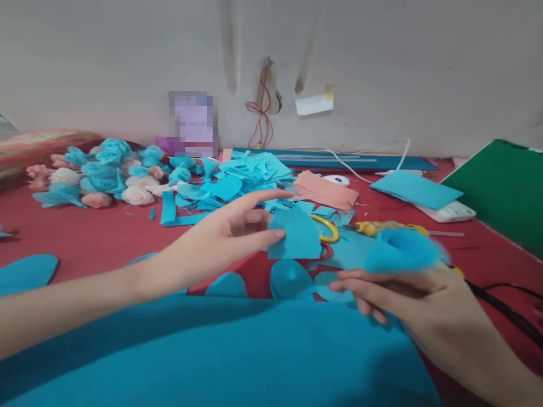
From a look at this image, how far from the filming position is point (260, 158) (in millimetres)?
376

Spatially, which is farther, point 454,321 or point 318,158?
point 318,158

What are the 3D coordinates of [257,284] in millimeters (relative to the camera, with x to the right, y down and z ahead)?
(-16, 122, 203)

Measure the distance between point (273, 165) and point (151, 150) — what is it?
8.90 inches

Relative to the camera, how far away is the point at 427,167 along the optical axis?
490mm

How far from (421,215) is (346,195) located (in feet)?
0.471

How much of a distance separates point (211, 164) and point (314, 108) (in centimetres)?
26.4

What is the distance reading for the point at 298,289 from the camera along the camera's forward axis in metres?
0.199

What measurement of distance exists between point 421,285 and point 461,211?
29.3 centimetres

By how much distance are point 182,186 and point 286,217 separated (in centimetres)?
22.3

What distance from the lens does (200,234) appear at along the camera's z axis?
0.401 ft

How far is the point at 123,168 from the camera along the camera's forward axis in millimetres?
285

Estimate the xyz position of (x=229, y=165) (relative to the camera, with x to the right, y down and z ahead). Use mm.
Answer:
(-84, -102, 354)

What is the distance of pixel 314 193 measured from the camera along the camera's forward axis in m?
0.338

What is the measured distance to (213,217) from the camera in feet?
0.431

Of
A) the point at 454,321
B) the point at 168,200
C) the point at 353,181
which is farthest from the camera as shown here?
the point at 353,181

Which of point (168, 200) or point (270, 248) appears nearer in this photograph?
point (270, 248)

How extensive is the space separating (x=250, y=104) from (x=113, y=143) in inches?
10.64

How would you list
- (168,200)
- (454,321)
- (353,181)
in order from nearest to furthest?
(454,321) < (168,200) < (353,181)

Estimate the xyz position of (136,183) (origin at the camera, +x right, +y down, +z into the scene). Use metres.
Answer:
(-0.214, -0.041, 0.275)

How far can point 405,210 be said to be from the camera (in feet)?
1.126

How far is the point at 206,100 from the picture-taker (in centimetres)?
36.1
